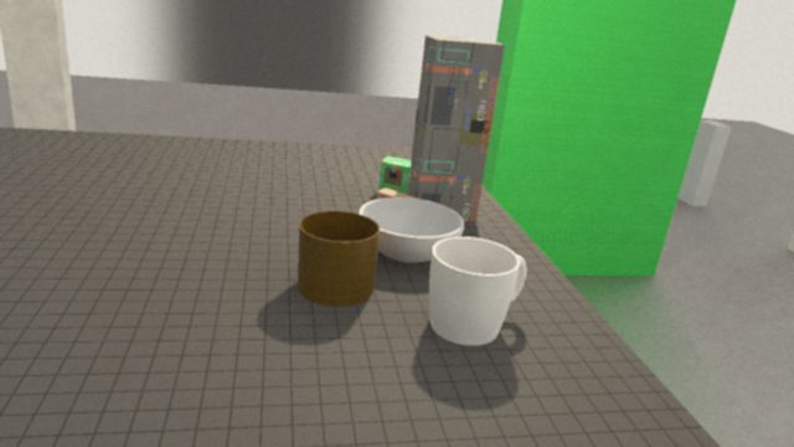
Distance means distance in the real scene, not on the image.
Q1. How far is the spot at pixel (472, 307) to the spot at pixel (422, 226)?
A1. 24.6 cm

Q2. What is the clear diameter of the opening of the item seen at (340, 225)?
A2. 7.9 cm

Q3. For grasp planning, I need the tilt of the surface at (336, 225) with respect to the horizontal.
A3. 90 degrees

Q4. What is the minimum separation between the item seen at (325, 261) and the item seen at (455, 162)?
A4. 18.5 cm

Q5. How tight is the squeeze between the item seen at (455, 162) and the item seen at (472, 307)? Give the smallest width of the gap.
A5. 22.5 cm

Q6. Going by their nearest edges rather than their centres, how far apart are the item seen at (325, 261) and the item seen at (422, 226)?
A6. 2.5 cm

